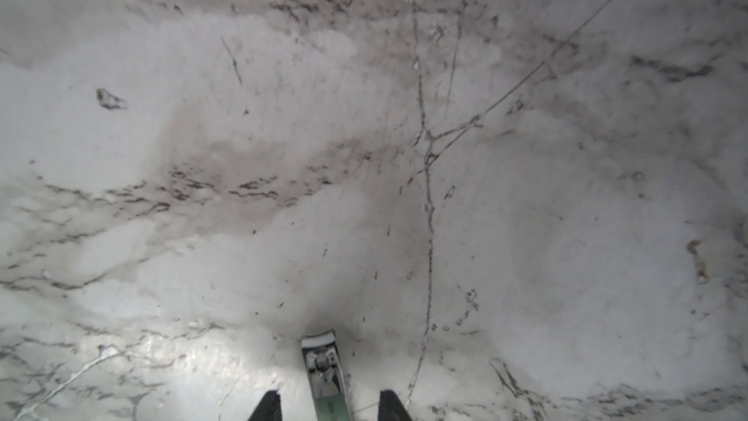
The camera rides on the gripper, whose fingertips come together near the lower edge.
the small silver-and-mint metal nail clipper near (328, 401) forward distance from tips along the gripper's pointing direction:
0.008 metres.
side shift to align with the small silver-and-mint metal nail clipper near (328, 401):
Left by 0.002 metres.
